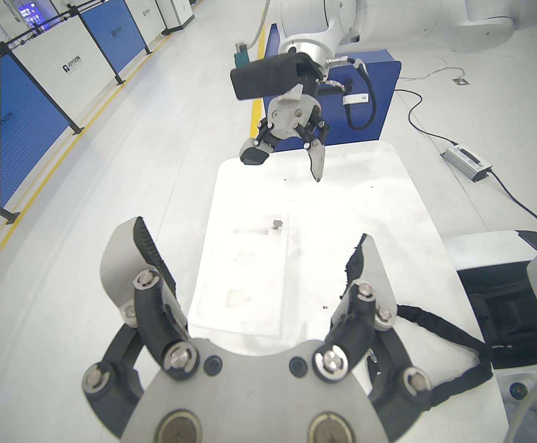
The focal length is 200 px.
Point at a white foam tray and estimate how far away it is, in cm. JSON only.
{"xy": [251, 293], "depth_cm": 43.7}
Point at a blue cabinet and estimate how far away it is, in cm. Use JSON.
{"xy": [381, 105], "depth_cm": 61.5}
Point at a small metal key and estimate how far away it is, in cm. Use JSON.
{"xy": [276, 224], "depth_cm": 52.2}
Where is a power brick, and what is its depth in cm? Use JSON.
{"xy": [467, 162], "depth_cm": 114.4}
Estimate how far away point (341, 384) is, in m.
0.055
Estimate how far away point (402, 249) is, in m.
0.457
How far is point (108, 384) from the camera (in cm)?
6.1
